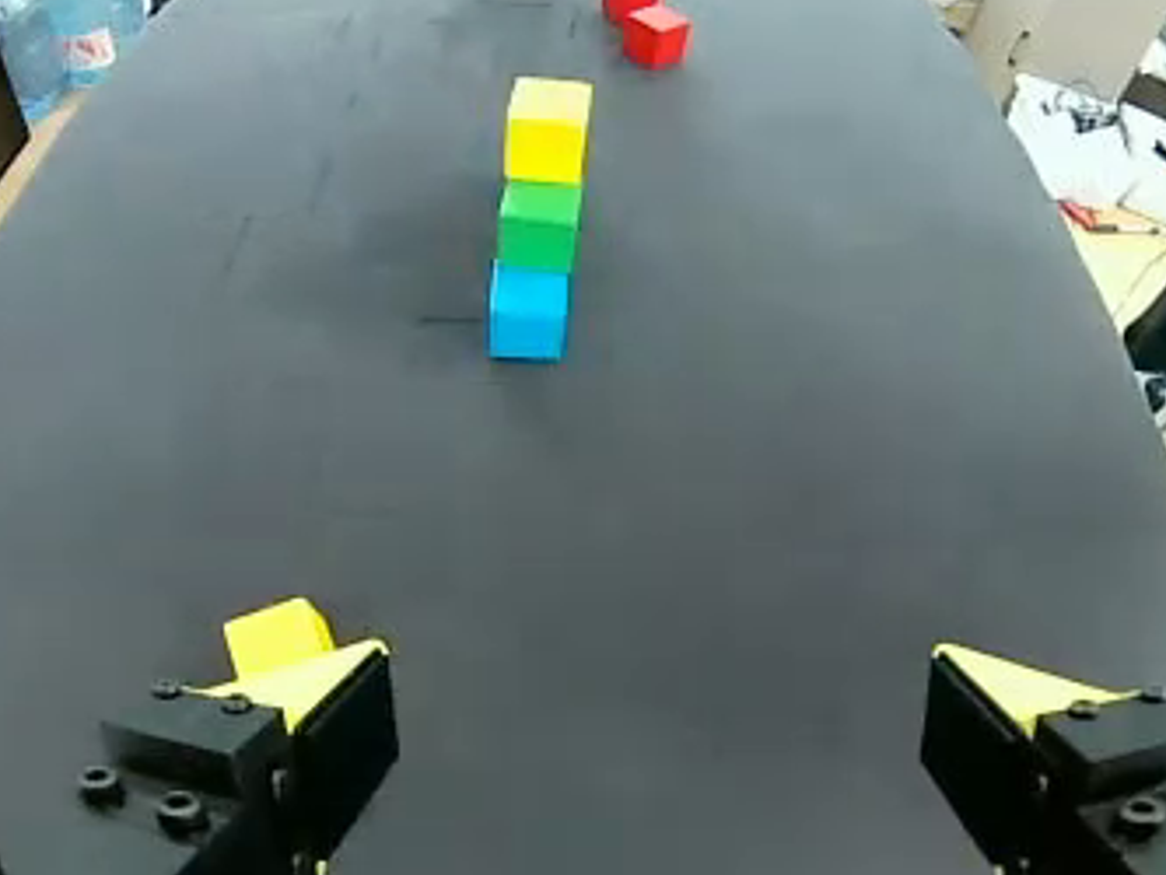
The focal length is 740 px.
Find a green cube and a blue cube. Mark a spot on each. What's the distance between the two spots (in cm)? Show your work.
Green cube: at (540, 215), depth ~ 27.7 cm
Blue cube: at (526, 299), depth ~ 29.0 cm
Gap in the image plane ~ 3.2 cm
Depth gap = 29.0 - 27.7 = 1.3 cm
Straight-line distance = sqrt(gap in the image plane**2 + depth gap**2) = sqrt(3.2**2 + 1.3**2) = 3.5 cm
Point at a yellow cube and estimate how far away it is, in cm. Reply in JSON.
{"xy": [547, 110], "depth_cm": 26.7}
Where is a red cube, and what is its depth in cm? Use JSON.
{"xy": [660, 36], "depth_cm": 43.8}
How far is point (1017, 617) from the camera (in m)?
0.276
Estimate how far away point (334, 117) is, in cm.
38.4
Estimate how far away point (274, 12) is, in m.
0.450
